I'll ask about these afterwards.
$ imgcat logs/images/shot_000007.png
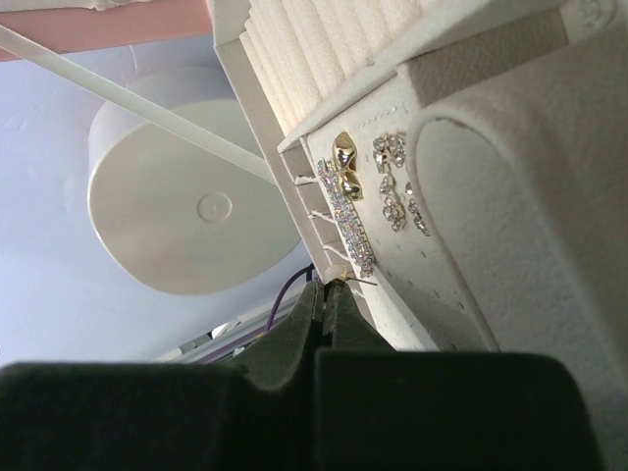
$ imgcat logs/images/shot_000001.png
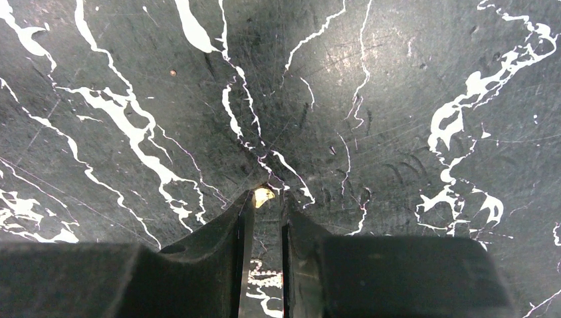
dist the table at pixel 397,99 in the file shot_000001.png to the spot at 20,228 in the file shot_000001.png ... 243 millimetres
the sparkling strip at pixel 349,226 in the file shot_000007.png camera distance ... 159 millimetres
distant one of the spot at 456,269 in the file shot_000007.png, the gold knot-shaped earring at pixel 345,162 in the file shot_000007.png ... the gold knot-shaped earring at pixel 345,162 in the file shot_000007.png
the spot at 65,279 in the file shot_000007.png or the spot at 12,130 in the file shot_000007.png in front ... the spot at 12,130 in the file shot_000007.png
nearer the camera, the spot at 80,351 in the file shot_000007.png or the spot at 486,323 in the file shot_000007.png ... the spot at 486,323 in the file shot_000007.png
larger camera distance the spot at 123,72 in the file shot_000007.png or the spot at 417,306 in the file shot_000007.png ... the spot at 123,72 in the file shot_000007.png
